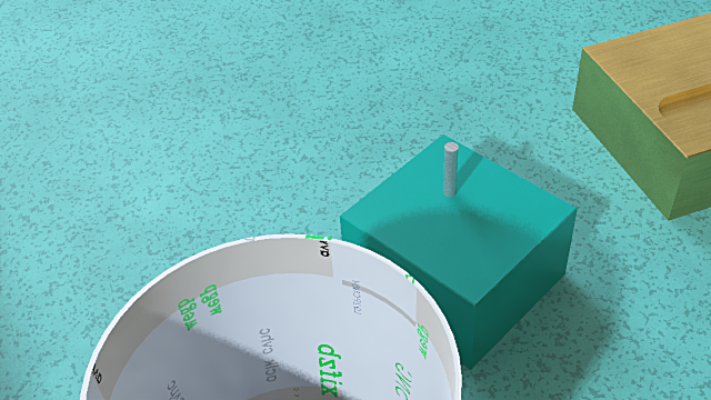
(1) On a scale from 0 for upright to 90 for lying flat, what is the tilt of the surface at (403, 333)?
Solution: 3 deg.
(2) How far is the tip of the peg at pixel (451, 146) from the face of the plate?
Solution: 1 inch.
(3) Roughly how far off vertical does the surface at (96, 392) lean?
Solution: 1 deg.
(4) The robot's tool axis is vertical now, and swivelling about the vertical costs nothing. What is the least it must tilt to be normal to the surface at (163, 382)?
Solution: 86 deg.
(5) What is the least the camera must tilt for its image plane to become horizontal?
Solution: 44 deg.
